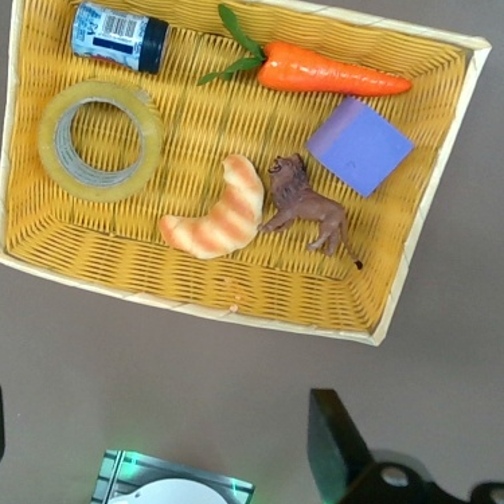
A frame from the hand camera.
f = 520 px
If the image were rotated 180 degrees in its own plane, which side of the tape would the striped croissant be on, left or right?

Left

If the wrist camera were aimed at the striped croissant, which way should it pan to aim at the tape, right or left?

Left

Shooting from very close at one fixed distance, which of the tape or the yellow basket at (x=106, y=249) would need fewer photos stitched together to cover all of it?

The tape

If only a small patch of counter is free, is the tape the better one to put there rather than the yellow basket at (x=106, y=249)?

Yes

